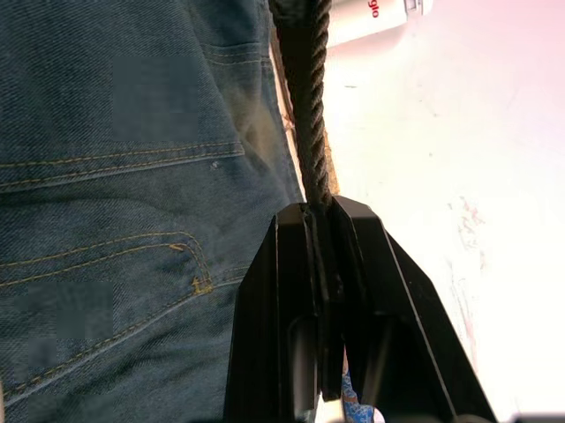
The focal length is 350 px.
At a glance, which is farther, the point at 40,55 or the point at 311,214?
the point at 40,55

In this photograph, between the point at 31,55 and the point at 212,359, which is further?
the point at 212,359

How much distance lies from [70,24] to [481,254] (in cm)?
64.9

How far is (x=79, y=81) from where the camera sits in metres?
0.141

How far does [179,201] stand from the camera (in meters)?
0.191

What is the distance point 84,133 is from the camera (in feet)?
0.467

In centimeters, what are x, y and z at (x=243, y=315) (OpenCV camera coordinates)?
(-0.7, 1.9, 6.2)

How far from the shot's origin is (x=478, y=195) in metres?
0.609

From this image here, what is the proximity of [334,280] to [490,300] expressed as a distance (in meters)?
0.633

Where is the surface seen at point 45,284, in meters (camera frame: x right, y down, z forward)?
(-0.084, 0.027, 0.121)

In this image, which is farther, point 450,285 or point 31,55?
point 450,285

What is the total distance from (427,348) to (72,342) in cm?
12.6

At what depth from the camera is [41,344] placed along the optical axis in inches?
4.57

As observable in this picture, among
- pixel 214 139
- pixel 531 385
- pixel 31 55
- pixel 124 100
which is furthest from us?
pixel 531 385

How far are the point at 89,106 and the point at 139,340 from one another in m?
0.105

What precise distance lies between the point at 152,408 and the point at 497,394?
0.606 meters

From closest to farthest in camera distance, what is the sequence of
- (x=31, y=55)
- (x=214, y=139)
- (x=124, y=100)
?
(x=31, y=55) → (x=124, y=100) → (x=214, y=139)

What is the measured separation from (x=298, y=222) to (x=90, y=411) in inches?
4.78

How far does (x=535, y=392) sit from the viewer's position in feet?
1.761

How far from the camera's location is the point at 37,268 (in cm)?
11.9

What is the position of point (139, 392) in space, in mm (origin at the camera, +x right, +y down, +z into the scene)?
(-64, 84, 154)

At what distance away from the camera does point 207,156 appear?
21.1 centimetres

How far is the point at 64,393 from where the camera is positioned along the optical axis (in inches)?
4.83
